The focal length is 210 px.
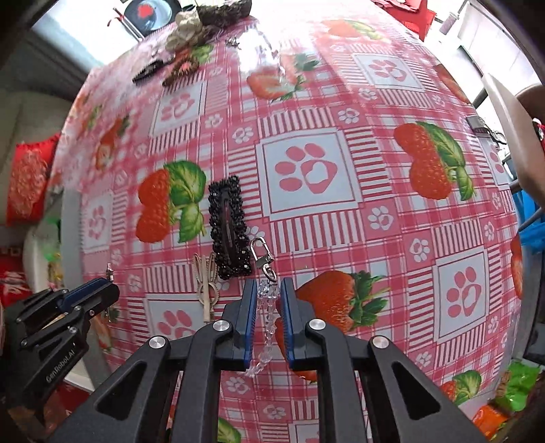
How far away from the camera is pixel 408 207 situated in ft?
0.449

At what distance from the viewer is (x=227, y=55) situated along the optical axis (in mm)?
209

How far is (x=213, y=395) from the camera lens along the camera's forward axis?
0.150 feet

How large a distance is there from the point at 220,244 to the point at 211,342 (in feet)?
0.318

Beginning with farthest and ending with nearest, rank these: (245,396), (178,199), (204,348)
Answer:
(178,199), (245,396), (204,348)

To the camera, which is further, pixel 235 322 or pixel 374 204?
pixel 374 204

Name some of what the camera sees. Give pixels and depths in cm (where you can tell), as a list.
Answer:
- silver clasp [261,256]: 15.3 cm
- clear bead chain [267,320]

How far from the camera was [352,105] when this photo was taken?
0.521 feet

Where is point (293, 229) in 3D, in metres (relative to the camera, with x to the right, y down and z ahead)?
(0.019, -0.002, 0.153)

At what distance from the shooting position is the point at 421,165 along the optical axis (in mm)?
138

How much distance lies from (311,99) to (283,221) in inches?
4.86

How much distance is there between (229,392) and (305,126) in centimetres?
24.3

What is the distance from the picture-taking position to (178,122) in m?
0.199

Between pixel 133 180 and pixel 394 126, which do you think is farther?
pixel 133 180

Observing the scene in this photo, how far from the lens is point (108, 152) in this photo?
22.5 centimetres

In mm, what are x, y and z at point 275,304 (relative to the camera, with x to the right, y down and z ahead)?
(6, 51, 145)

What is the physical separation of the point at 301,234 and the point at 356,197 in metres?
0.051

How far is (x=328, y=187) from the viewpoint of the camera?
152 mm
